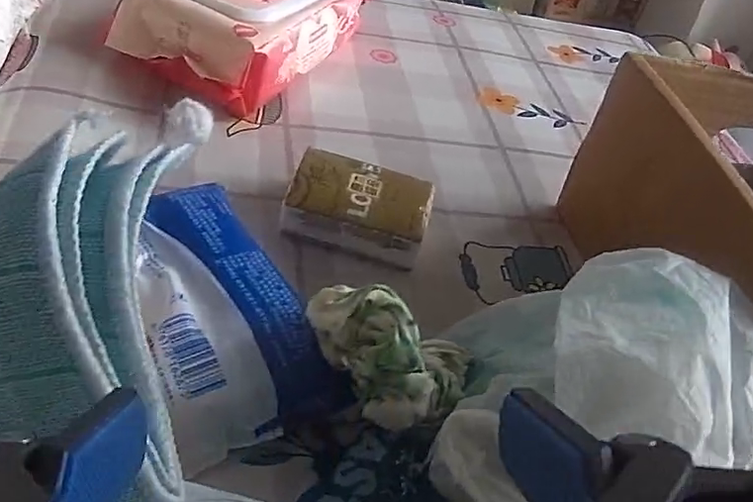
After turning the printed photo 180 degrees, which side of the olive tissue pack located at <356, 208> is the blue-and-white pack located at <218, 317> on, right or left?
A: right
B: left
A
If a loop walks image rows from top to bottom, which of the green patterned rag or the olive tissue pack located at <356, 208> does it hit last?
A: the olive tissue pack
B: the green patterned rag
B
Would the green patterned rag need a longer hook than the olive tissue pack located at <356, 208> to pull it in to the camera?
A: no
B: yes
A
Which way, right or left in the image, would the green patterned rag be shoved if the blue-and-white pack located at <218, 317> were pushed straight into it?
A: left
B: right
B
